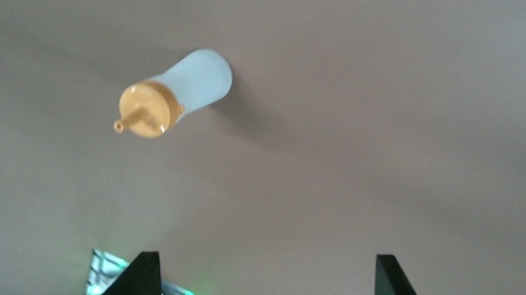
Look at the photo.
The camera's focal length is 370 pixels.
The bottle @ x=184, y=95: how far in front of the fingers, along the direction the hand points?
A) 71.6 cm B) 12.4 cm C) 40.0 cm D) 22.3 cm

D

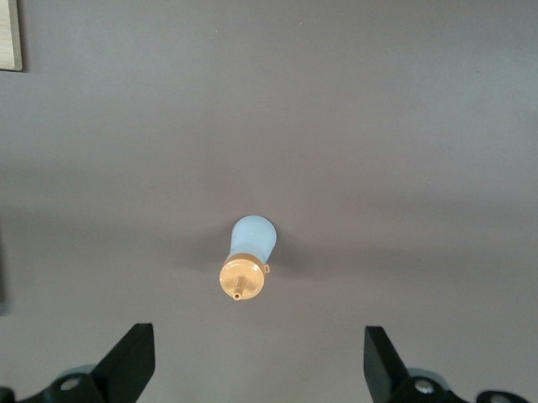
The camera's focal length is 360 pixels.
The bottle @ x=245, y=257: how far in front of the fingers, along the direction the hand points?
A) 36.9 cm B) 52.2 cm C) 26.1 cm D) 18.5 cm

C

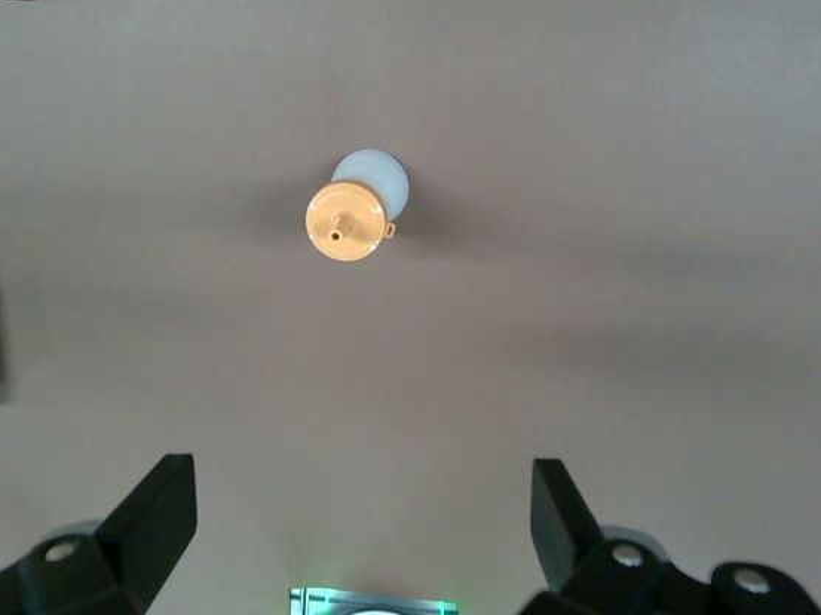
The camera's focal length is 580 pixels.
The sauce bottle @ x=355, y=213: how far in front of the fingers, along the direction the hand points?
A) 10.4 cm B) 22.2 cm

B

